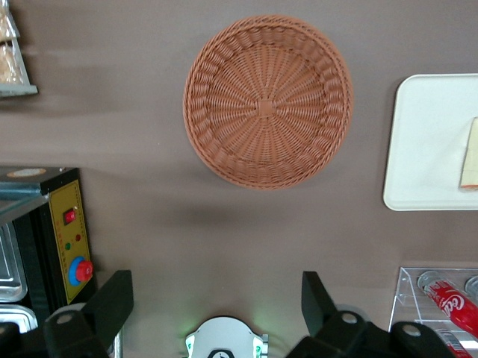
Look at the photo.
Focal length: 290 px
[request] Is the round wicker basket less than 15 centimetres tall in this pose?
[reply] Yep.
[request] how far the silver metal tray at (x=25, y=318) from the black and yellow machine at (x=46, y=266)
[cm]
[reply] 13.1 centimetres.
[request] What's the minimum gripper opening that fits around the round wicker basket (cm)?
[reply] 28.7 centimetres.
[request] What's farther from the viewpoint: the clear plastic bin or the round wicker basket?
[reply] The clear plastic bin.
